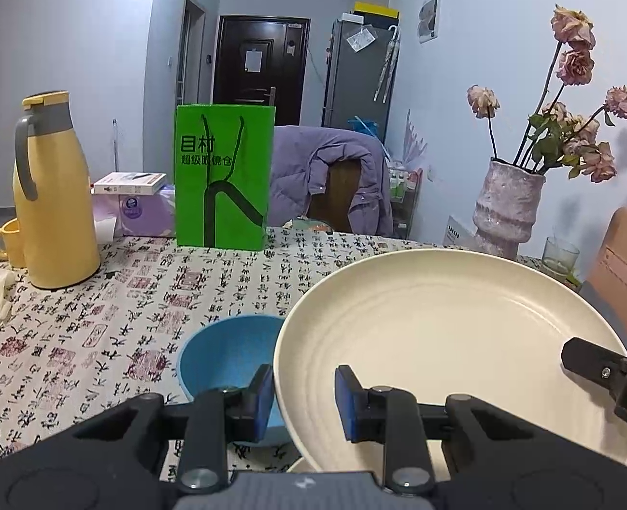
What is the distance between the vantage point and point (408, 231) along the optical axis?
2.320m

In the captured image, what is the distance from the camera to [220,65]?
4329 millimetres

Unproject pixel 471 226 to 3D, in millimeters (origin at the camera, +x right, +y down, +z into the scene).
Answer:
(715, -139, 1534)

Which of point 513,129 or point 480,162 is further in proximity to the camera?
point 480,162

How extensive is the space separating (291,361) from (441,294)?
115 mm

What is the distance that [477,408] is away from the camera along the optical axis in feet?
0.287

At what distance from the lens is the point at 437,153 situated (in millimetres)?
1950

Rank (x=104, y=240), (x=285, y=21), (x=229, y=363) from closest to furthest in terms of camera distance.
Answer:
(x=229, y=363) < (x=104, y=240) < (x=285, y=21)

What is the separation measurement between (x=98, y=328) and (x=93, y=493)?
0.461 m

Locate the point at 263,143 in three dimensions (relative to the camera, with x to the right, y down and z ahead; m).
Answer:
(-0.088, -0.202, 0.626)

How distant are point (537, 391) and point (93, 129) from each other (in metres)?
3.215

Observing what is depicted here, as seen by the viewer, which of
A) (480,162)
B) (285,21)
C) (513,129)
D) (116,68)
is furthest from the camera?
(285,21)

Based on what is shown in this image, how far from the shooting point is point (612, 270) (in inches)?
21.51

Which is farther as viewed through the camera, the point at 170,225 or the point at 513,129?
the point at 513,129

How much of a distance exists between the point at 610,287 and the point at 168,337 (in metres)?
0.797

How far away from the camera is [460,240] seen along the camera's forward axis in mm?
1601

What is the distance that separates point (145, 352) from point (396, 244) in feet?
1.952

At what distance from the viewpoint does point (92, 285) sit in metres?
0.520

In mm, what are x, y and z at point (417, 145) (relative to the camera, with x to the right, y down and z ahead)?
(694, -741, 2291)

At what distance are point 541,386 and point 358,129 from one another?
2.787m

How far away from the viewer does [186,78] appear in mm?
3621

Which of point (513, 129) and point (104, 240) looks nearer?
point (104, 240)

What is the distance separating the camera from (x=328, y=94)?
300.2 centimetres
